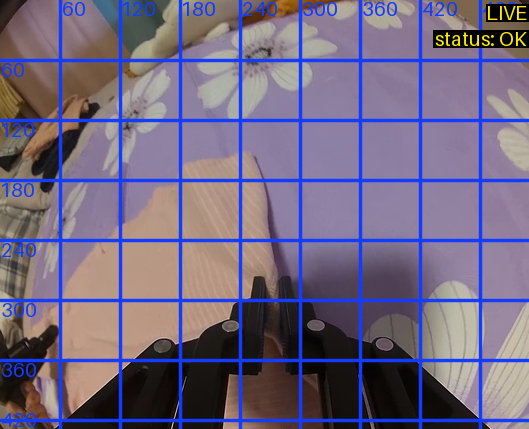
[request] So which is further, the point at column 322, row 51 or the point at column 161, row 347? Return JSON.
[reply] {"estimate": "point at column 322, row 51"}
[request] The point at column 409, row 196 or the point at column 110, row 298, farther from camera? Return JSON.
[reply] {"estimate": "point at column 110, row 298"}
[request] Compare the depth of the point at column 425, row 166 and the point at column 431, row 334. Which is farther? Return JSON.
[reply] {"estimate": "point at column 425, row 166"}
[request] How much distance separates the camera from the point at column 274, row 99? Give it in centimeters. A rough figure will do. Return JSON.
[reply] {"estimate_cm": 24}
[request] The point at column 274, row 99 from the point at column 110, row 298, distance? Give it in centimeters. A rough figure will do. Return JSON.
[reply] {"estimate_cm": 29}
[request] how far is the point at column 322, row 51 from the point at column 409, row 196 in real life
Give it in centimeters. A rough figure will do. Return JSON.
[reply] {"estimate_cm": 26}
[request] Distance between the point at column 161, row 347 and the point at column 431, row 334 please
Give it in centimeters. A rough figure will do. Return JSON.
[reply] {"estimate_cm": 14}
